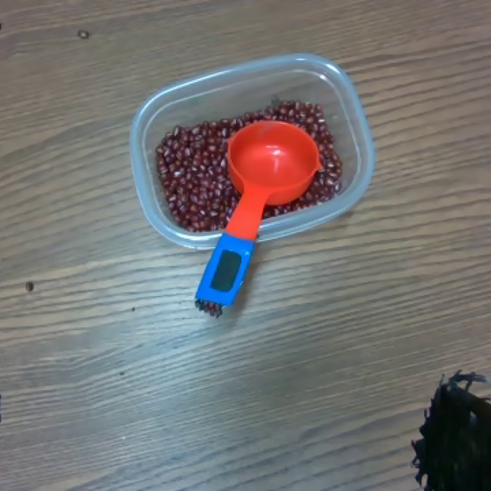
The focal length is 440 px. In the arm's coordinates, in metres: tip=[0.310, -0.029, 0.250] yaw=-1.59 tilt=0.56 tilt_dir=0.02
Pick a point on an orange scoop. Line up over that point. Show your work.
Orange scoop: pixel (272, 149)
Where the gripper would land: (225, 330)
Offset right in the image: about 0.034 m
Offset up in the image: about 0.139 m
Image right, in the arm's axes = (cos(yaw), sin(yaw)) = (cos(-1.59), sin(-1.59)) = (-0.019, -1.000)
Image up, in the arm's axes = (-sin(yaw), cos(yaw)) = (1.000, -0.019)
Move = offset right * image right + offset up * image up = 0.034 * (-0.019, -1.000) + 0.139 * (1.000, -0.019) = (0.138, -0.037) m
Target = tip + move = (0.310, -0.029) + (0.138, -0.037) = (0.448, -0.066) m
Distance to move = sqrt(0.138^2 + (-0.037)^2) = 0.143 m
Lined up before the move (within 0.02 m)? 0.143 >= 0.02, so no
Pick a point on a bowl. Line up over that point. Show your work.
Bowl: pixel (236, 89)
Where the gripper would land: (225, 330)
Offset right in the image: about 0.007 m
Offset up in the image: about 0.174 m
Image right, in the arm's axes = (cos(yaw), sin(yaw)) = (cos(-1.59), sin(-1.59)) = (-0.019, -1.000)
Image up, in the arm's axes = (-sin(yaw), cos(yaw)) = (1.000, -0.019)
Move = offset right * image right + offset up * image up = 0.007 * (-0.019, -1.000) + 0.174 * (1.000, -0.019) = (0.174, -0.010) m
Target = tip + move = (0.310, -0.029) + (0.174, -0.010) = (0.484, -0.039) m
Distance to move = sqrt(0.174^2 + (-0.010)^2) = 0.174 m
Lined up before the move (within 0.02 m)? 0.174 >= 0.02, so no
